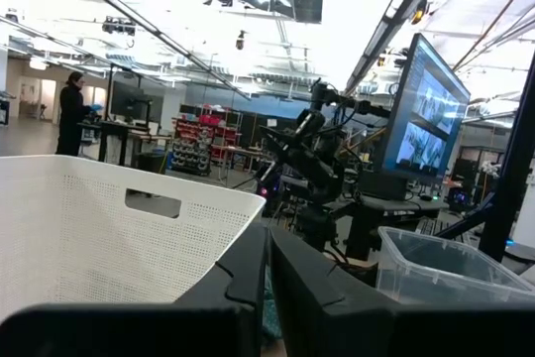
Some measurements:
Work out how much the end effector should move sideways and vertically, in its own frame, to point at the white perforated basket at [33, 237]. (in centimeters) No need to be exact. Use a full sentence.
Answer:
To line the gripper up with the white perforated basket at [33, 237] in its own frame, it should move 26 centimeters left and 14 centimeters down.
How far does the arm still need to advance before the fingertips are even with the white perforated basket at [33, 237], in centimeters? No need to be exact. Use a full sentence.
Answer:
Depth-wise, along the approach, the white perforated basket at [33, 237] lies in front of the fingers by 25 centimeters.
